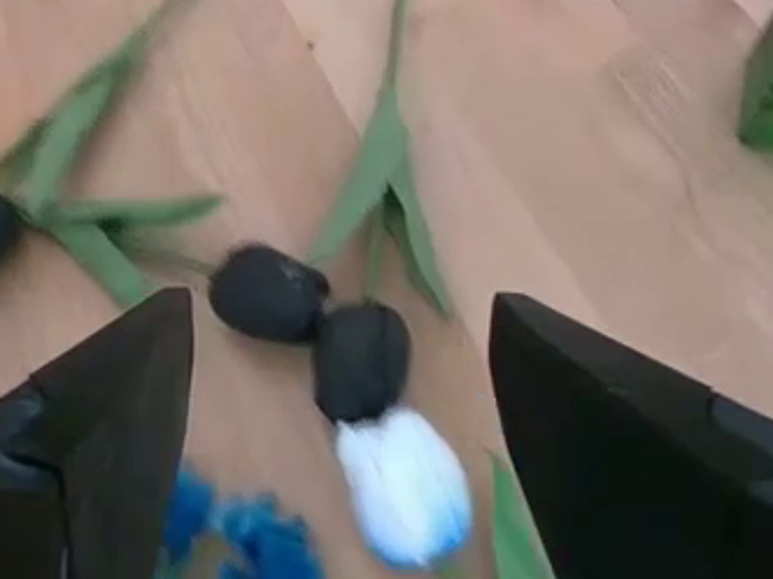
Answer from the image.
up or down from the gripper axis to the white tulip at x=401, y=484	Down
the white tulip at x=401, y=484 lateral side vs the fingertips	Right
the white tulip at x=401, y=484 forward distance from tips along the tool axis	87 millimetres
